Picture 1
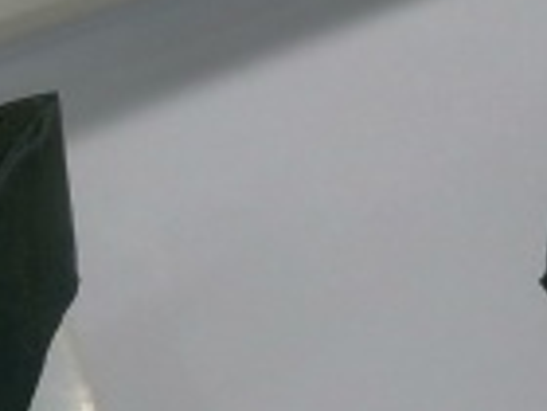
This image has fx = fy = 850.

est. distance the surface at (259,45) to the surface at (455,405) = 14 centimeters
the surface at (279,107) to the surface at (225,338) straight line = 9 centimeters
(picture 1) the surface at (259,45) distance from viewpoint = 31 centimeters
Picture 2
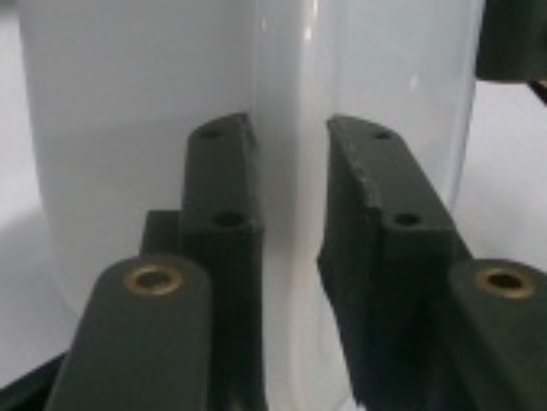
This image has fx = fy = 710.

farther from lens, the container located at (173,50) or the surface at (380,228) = the container located at (173,50)
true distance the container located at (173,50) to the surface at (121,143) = 3 centimeters
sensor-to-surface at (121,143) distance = 16 centimeters
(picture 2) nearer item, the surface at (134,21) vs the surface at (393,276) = the surface at (393,276)
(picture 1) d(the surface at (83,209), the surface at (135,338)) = 4 centimeters
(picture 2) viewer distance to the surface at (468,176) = 42 centimeters
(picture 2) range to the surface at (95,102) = 15 centimeters
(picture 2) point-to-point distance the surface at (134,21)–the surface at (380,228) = 8 centimeters
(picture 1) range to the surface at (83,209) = 25 centimeters
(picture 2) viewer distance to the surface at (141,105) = 15 centimeters
